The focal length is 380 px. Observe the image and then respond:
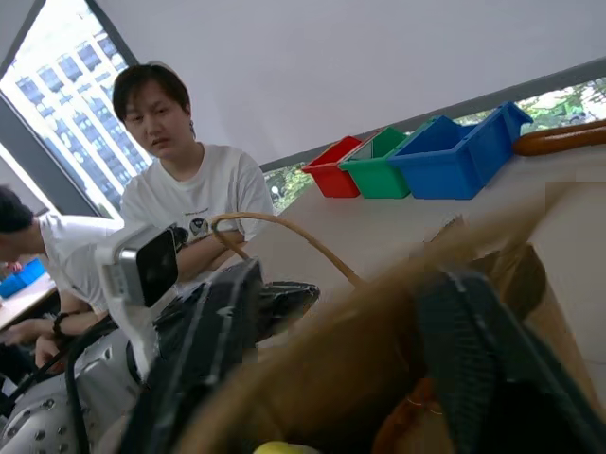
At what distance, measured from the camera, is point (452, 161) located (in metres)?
0.49

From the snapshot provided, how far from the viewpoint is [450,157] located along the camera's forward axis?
0.49 m

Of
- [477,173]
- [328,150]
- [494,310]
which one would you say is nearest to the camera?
[494,310]

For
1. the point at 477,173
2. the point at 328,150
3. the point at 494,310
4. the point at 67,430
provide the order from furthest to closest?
the point at 328,150 → the point at 477,173 → the point at 67,430 → the point at 494,310

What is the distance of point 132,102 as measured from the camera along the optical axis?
0.89 metres

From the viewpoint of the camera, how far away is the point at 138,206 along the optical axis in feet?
3.23

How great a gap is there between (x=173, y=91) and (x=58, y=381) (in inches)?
32.42

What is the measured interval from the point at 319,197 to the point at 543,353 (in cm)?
75.0

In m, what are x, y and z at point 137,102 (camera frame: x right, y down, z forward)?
(-0.389, -0.301, 0.894)

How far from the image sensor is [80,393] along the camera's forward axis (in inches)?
9.13

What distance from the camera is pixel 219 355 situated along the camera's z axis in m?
0.07

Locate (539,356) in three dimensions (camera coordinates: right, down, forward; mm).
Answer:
(43, 23, 66)

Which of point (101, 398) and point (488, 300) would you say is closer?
point (488, 300)

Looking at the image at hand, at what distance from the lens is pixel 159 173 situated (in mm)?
980

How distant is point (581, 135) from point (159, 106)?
0.84 meters

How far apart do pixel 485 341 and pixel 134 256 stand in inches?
7.80

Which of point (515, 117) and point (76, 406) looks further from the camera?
point (515, 117)

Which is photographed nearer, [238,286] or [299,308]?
[238,286]

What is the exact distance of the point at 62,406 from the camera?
224 mm

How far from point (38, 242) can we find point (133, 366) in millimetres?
1011

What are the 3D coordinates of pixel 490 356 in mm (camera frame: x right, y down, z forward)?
(34, 23, 66)

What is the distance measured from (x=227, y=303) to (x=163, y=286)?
0.568 ft

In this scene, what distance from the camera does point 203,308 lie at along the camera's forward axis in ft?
0.25
